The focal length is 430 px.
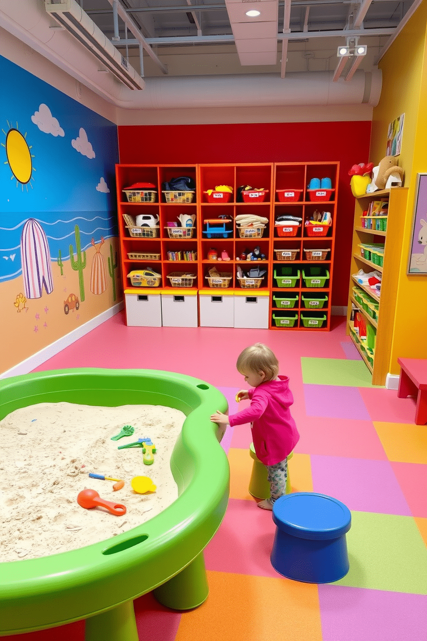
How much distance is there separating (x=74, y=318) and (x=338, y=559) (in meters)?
4.39

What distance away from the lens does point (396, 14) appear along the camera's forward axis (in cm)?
515

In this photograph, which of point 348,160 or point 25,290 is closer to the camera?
point 25,290

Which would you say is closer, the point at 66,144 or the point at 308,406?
the point at 308,406

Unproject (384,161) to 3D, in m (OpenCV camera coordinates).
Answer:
(1.64, -1.52, 4.15)

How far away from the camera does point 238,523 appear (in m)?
2.29

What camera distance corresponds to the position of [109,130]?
20.9ft

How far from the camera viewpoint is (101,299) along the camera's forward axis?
20.8 feet

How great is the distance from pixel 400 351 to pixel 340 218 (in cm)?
313

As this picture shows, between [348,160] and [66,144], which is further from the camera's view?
[348,160]

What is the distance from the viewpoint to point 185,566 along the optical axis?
1.38 m

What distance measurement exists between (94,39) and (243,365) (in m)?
3.24

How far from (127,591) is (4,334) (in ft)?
11.0

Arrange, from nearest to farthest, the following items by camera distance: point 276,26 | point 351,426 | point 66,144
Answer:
point 351,426, point 276,26, point 66,144

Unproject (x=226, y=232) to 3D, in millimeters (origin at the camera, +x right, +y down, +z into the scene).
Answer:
(177, -1228, 6039)

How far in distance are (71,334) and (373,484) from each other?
12.9ft

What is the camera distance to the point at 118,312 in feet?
23.1

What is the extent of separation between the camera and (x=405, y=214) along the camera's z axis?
3.72 metres

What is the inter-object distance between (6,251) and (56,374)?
6.16 feet

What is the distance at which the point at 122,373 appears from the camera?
2.74m

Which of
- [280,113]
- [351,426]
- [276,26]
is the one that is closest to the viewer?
[351,426]

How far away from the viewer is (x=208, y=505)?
4.82ft

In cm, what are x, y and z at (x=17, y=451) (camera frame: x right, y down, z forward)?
(-98, 66, 217)
